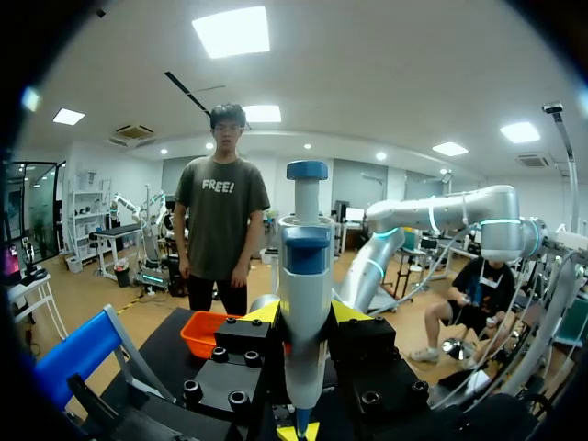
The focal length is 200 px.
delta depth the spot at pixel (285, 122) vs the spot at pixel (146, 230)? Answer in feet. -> 3.2
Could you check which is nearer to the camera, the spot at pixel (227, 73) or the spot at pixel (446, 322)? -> spot at pixel (446, 322)
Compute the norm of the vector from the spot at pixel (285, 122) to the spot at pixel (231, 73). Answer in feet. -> 5.5
